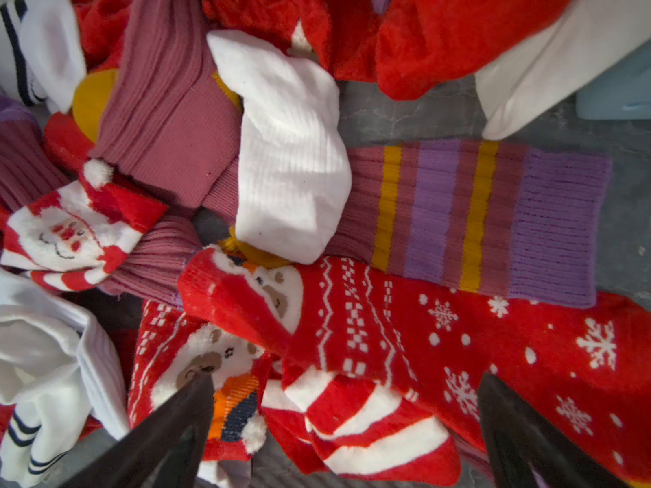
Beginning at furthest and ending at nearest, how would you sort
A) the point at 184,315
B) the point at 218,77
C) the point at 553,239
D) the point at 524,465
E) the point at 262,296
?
the point at 184,315
the point at 218,77
the point at 553,239
the point at 262,296
the point at 524,465

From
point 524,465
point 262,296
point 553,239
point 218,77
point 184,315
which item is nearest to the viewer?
point 524,465

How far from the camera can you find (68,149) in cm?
21.6

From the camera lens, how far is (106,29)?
177 mm

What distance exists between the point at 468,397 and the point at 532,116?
122 millimetres

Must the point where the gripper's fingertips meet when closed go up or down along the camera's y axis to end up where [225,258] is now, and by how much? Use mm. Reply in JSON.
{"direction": "up", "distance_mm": 43}

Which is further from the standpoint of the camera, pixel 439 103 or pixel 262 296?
pixel 439 103

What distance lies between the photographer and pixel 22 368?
188mm

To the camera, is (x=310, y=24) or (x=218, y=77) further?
(x=218, y=77)

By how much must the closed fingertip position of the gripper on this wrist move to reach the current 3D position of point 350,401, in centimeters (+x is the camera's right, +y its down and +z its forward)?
(0.5, 1.8, 2.8)

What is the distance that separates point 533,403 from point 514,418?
0.082 meters

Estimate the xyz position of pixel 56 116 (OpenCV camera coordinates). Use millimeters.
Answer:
(-205, -92, 221)

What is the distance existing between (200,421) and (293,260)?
2.98 inches

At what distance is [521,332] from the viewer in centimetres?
14.4

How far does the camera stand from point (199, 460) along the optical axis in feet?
0.314

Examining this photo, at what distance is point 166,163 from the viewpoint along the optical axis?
0.187 metres

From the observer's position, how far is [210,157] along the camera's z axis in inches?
7.23

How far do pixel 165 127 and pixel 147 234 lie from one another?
6.6 centimetres

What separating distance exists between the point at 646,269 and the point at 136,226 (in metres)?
0.293

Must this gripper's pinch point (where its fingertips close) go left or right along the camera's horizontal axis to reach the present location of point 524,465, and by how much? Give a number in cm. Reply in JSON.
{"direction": "right", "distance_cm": 4.4}

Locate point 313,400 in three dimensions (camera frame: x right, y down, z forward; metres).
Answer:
(-0.005, 0.068, 0.129)

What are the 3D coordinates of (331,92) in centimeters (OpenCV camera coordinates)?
(0.4, -8.4, 16.1)

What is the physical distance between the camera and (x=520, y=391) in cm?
13.3

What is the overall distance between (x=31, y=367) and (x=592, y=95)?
35.0cm

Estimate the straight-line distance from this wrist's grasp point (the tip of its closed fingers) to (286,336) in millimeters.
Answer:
32

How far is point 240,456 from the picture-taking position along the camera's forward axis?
5.59 inches
